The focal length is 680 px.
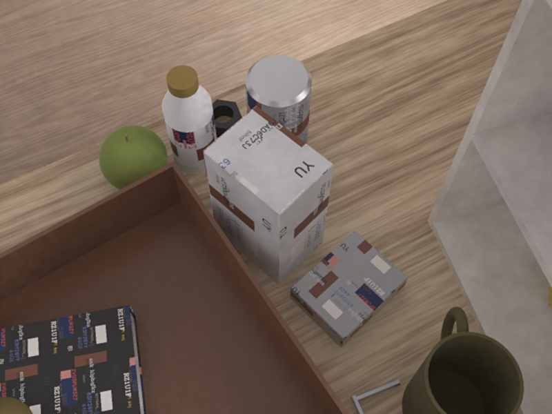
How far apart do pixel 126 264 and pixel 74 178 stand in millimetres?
127

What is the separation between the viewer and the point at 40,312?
677 millimetres

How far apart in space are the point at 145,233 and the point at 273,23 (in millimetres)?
1130

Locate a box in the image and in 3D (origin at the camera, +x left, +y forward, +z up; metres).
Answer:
[268, 192], at (0.006, 0.568, 0.012)

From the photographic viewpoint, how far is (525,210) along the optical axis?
53.5 centimetres

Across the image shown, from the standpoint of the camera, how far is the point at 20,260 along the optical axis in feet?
2.127

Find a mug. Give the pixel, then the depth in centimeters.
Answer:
(465,375), 64.1 centimeters

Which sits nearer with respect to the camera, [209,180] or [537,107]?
[537,107]

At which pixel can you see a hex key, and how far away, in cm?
(372, 393), 63.7 cm

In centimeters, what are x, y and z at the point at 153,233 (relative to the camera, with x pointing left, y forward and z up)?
(13.0, 72.0, -2.8)

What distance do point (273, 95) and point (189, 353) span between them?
0.263 meters

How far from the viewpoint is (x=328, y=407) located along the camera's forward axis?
0.599 metres

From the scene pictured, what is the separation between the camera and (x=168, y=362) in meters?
0.653

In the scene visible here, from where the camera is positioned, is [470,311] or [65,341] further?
[470,311]

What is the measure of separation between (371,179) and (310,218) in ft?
0.496

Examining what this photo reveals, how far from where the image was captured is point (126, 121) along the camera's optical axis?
1.579 m

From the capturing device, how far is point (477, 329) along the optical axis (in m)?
0.673

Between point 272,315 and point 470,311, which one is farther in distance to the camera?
point 470,311

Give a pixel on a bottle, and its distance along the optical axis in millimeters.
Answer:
(188, 119), 671 millimeters

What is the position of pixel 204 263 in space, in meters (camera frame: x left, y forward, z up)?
(0.074, 0.703, -0.058)

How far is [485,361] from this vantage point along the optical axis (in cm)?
59.2
